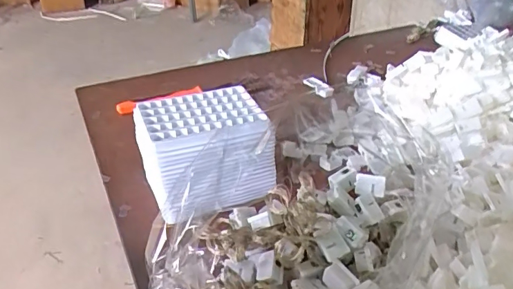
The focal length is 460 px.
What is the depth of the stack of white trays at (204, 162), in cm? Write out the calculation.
Edges: (143, 166), (274, 131)
True size: about 14.6 cm
Apparent size = sqrt((274 - 143)^2 + (166 - 131)^2) = 136 px
Depth = focal length * true size / apparent size = 460 * 14.6 / 136 = 49.4 cm
